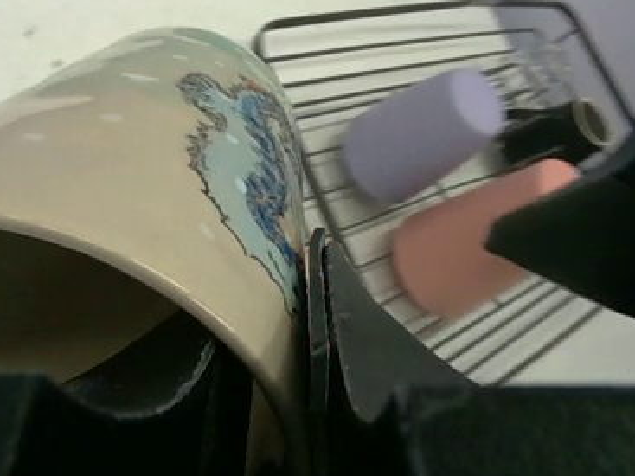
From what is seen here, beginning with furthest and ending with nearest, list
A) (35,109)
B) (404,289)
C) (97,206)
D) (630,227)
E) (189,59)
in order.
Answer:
(404,289) → (630,227) → (189,59) → (35,109) → (97,206)

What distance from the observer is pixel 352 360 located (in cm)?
8.0

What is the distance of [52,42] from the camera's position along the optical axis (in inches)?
17.05

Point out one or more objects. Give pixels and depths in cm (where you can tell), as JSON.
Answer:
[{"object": "lavender cup", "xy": [421, 132], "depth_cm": 45.9}, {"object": "mug", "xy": [106, 194], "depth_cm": 9.1}, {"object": "rack", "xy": [398, 18]}]

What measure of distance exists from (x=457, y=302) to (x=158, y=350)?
42.7 cm

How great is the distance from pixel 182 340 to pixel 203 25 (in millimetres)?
465

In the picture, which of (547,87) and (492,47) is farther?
(492,47)

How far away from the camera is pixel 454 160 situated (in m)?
0.469

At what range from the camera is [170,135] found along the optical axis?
114mm

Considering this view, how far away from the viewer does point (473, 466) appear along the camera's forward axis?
34 mm

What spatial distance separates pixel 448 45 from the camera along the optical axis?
2.290 ft

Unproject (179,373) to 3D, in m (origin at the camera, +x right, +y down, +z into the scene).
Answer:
(-0.016, 0.015, 0.079)

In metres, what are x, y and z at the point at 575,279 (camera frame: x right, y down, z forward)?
(0.106, 0.017, 0.279)

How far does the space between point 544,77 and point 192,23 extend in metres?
0.333

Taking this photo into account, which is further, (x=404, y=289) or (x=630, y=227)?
(x=404, y=289)

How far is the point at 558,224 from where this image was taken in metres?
0.272

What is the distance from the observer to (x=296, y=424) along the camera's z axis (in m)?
0.095

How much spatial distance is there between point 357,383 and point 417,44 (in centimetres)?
63.6
